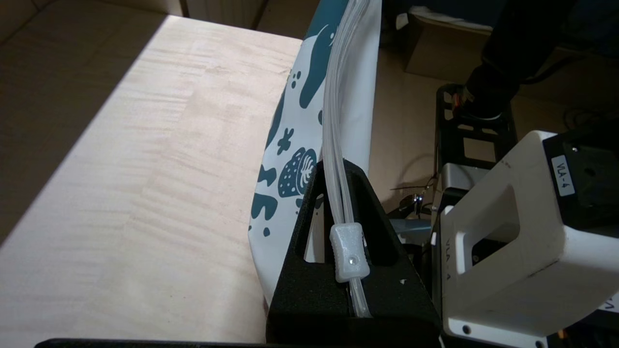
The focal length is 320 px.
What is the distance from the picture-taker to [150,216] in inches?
10.42

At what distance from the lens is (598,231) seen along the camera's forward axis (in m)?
0.24

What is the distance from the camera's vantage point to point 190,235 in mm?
260

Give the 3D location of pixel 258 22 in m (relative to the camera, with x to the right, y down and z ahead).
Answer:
(-0.271, -0.840, 1.673)

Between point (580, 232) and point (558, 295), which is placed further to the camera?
point (558, 295)

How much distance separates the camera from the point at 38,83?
1.076 feet

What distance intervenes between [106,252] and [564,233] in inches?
14.31

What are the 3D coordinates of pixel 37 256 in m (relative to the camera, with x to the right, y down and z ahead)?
(-0.207, 0.060, 0.238)

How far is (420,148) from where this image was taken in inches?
51.34

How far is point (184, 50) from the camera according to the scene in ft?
1.24

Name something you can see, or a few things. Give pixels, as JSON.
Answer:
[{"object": "printed bag", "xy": [310, 96]}]

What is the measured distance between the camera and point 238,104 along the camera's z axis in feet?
1.12

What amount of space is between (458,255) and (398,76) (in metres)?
1.26

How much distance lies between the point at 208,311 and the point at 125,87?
257mm

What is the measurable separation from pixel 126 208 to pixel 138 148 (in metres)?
0.06

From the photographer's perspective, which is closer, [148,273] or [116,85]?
[148,273]

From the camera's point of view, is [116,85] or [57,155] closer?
[57,155]

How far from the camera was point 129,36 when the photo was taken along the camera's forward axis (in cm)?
37.9
